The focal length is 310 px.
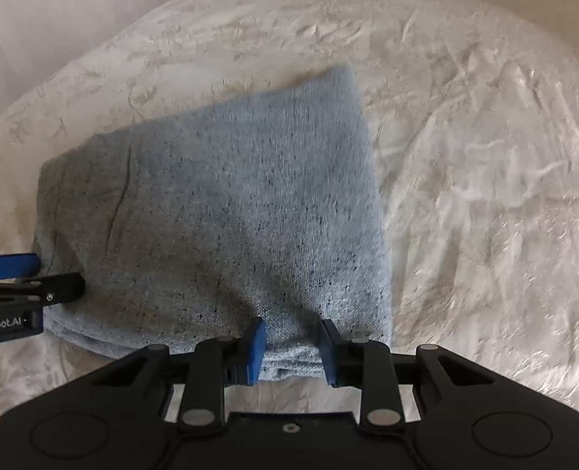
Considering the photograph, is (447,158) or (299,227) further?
(447,158)

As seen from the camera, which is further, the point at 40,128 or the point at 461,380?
the point at 40,128

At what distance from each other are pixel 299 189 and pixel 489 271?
153mm

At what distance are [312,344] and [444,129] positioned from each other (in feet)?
0.811

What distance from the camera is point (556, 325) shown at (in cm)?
16.9

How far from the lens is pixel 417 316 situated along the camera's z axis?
0.634 feet

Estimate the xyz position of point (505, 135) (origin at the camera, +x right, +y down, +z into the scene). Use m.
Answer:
(0.227, -0.108, 0.264)

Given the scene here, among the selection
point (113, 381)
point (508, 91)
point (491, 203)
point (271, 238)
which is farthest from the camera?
point (508, 91)

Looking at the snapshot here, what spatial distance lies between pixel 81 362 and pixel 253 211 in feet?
0.592

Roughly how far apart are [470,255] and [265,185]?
0.157m

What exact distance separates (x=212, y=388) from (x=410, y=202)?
21.5 cm

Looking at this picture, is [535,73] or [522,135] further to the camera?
[535,73]

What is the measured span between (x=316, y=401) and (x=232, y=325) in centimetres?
6.5

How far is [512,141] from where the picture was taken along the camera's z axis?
0.260 m

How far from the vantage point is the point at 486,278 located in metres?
0.198

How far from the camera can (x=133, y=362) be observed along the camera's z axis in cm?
7.8

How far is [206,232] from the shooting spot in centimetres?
18.7

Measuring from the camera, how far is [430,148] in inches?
10.35

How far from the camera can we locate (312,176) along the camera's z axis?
0.192 meters

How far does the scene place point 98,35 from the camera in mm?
837

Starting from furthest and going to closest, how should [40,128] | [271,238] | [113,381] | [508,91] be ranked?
[40,128] > [508,91] > [271,238] > [113,381]

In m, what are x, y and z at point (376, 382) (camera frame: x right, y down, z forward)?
(0.021, 0.036, 0.069)

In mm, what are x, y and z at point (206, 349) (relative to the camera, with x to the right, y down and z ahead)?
(-24, 33, 86)
